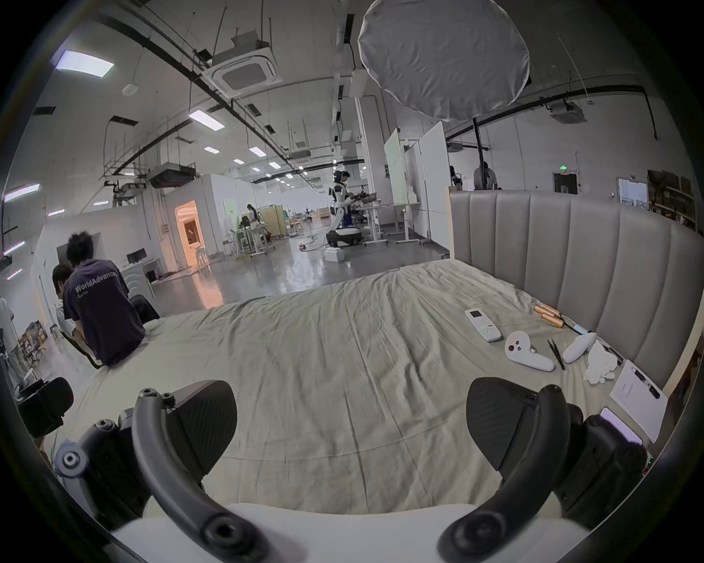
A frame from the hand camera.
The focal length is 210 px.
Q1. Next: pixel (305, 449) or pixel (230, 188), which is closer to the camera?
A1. pixel (305, 449)

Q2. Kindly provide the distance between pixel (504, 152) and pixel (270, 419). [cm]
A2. 886cm

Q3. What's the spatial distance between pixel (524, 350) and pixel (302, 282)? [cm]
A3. 257cm

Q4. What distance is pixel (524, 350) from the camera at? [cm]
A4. 33cm

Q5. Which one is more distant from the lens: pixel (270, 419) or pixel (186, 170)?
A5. pixel (186, 170)

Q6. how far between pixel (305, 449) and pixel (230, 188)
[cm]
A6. 812cm

